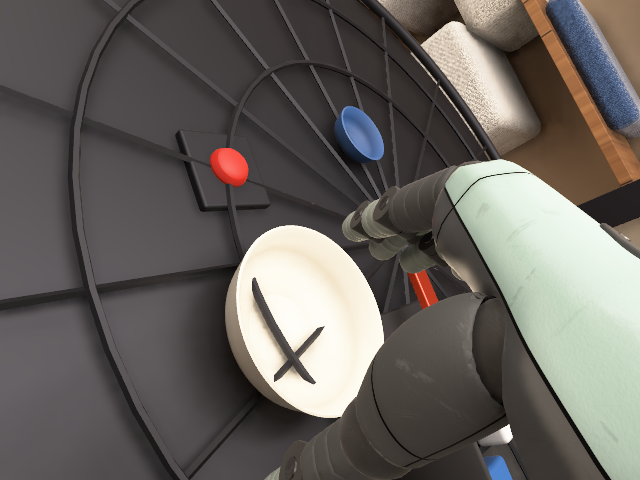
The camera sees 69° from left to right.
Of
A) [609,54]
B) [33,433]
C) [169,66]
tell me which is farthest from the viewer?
[609,54]

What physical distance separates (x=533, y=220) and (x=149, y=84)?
0.532 metres

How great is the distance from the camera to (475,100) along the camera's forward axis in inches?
61.88

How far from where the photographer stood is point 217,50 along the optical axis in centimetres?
65.2

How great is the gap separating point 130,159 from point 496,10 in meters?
1.484

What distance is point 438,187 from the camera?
0.146 metres

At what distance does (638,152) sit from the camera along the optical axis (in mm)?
1645

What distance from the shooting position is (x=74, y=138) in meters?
0.428

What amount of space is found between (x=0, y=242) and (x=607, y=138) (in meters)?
1.520

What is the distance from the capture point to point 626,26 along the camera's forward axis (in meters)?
1.636

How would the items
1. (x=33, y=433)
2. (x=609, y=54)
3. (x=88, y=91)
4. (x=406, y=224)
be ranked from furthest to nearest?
(x=609, y=54), (x=88, y=91), (x=33, y=433), (x=406, y=224)

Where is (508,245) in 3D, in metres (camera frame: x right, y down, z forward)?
(0.040, 0.001, 0.099)

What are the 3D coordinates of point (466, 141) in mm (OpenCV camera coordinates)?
(375, -252, 1201)

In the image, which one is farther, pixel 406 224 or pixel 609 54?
pixel 609 54

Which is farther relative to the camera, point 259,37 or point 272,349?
point 259,37

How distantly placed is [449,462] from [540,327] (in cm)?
49.5

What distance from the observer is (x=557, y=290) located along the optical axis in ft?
0.271

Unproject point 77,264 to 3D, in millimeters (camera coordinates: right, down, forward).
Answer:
(-209, 21, 403)

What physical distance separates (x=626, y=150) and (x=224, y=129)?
4.806 ft

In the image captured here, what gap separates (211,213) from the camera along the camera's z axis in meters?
0.528

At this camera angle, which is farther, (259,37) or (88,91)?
(259,37)

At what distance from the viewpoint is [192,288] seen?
472mm

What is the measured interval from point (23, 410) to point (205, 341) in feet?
0.524
